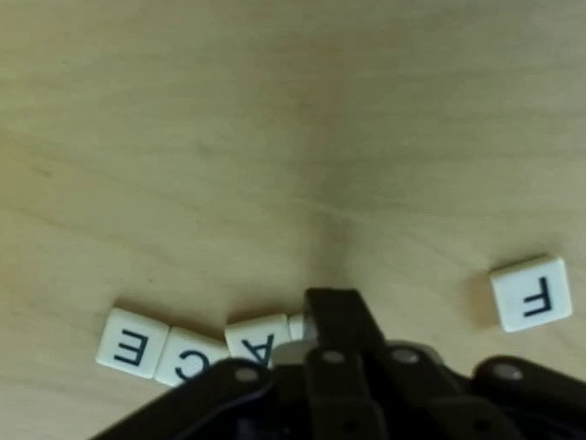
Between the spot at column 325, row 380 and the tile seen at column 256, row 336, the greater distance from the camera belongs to the tile seen at column 256, row 336.
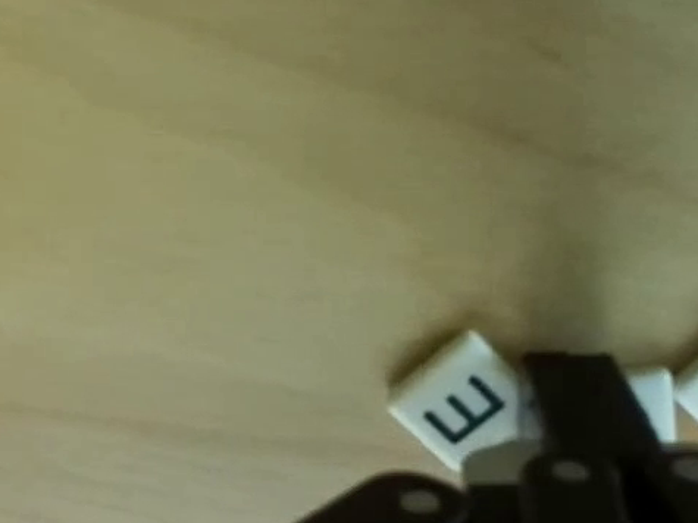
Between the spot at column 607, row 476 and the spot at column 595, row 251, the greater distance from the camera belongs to the spot at column 595, row 251.
